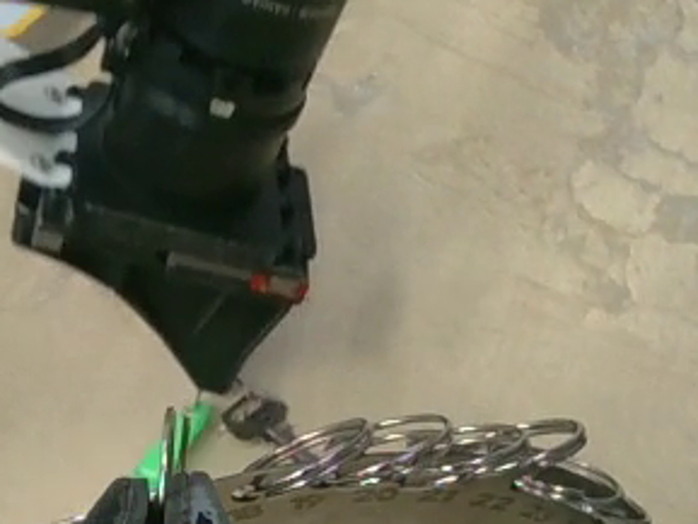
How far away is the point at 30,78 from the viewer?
1.096ft

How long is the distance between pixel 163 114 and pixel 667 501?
0.21 metres

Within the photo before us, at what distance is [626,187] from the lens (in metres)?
0.44

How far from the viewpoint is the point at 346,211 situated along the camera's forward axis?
472mm

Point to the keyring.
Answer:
[496,503]

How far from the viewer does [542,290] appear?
1.383ft

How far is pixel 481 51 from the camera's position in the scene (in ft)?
1.68

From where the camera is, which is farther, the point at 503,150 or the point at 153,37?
the point at 503,150

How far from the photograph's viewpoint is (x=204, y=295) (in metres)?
0.38

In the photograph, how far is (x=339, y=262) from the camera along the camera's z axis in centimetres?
45.4

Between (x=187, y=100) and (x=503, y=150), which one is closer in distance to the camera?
(x=187, y=100)

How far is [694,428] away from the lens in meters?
0.37

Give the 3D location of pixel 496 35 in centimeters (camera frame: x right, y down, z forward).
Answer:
(6.8, -10.8, 51.8)

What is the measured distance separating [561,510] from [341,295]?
274 mm

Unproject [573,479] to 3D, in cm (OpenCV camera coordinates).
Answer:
(3.6, 3.5, 17.2)

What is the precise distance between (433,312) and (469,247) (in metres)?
0.03

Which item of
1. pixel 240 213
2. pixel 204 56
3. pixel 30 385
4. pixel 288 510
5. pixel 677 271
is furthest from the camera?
pixel 30 385

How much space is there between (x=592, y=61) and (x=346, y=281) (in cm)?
15.5
